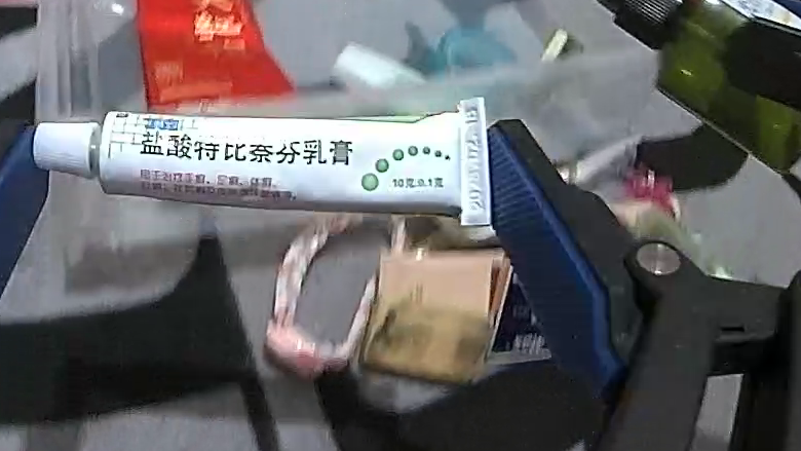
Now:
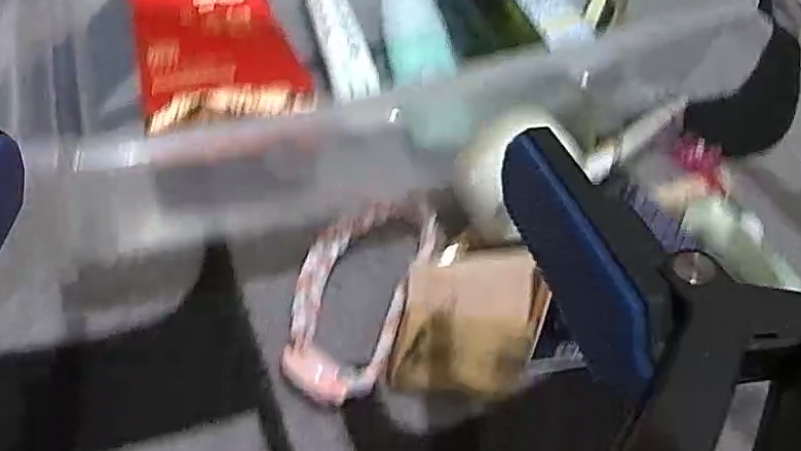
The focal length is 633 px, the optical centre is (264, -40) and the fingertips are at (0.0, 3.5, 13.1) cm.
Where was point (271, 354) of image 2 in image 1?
[255, 332]
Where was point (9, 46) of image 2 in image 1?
[39, 53]
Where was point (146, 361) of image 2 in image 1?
[140, 334]
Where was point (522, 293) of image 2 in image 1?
[483, 287]
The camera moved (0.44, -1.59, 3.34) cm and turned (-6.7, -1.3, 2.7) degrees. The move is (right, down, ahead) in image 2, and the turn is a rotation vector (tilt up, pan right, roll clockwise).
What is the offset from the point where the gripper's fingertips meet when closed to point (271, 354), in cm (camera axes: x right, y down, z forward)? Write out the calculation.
Same point in image 1: (255, 332)
Lens distortion: noticeable, but triangulation still works here
Without the rotation = (255, 332) rotated by (6.7, 1.3, -2.7) degrees = (284, 238)
Shift in y = 238 − 354 = -116 px
Pixels from centre = 238 − (-40) = 278 px
Depth = (focal length × move down − pixels from centre × move ahead) / shift = (633 × (-1.59) − 278 × 3.34) / (-116) = (-1006.47 − 928.52) / (-116) = -1934.99 / (-116) = 16.7 cm
Right of the camera ≈ 0.2 cm
Down from the camera ≈ 12.1 cm
From the fingertips = (right, down, depth) − fingertips = (0.2, 12.1, 16.7) − (0.0, 3.5, 13.1) = (0.2, 8.6, 3.6) cm
If I closed now, would that point be between the fingertips? no
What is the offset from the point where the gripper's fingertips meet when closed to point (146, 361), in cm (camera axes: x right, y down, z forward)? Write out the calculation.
Same point in image 1: (140, 334)
Lens distortion: too large to triangulate
Depth by eye ≈ 15.4 cm
Right of the camera ≈ -3.4 cm
Down from the camera ≈ 11.6 cm
From the fingertips = (right, down, depth) − fingertips = (-3.4, 11.6, 15.4) − (0.0, 3.5, 13.1) = (-3.4, 8.1, 2.3) cm
If I closed now, would that point be between the fingertips? no
